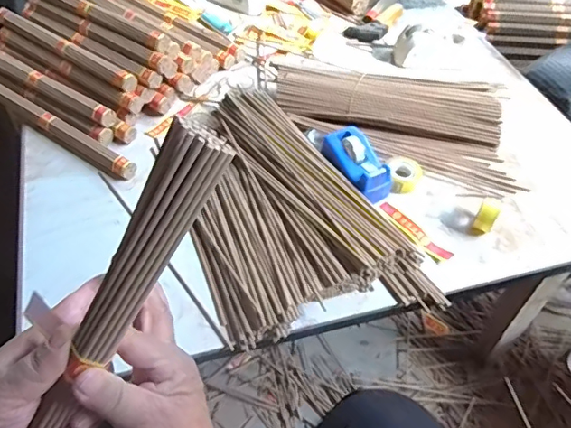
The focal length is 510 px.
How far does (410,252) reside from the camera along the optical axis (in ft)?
1.944

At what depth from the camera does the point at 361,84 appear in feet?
2.361

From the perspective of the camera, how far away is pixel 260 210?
2.042ft

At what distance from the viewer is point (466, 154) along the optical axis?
28.68 inches

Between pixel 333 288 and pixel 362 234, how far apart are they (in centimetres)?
7.2

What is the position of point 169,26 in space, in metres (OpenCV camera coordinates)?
(-0.201, -0.324, 0.864)

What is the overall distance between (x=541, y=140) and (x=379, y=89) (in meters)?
0.247

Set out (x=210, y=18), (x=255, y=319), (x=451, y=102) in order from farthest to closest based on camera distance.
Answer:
(x=210, y=18)
(x=451, y=102)
(x=255, y=319)

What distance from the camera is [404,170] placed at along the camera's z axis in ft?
2.247

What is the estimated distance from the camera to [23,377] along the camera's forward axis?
0.889ft

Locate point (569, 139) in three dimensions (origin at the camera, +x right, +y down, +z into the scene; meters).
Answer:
(0.416, -0.109, 0.776)

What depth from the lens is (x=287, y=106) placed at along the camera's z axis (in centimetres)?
72.5

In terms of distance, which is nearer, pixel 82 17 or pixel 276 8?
pixel 82 17

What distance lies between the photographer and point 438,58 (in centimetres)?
82.3

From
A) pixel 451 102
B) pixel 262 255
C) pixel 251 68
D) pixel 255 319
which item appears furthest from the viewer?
pixel 251 68

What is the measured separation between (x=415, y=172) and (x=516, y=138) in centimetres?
17.1

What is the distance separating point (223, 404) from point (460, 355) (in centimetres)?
45.8

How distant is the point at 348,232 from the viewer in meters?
0.584

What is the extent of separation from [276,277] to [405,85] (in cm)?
35.3

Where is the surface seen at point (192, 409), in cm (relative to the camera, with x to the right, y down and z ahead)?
(-5.6, 11.7, 30.1)

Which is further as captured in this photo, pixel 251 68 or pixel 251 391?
pixel 251 391

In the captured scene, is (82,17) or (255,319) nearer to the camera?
(255,319)

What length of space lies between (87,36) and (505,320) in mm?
809
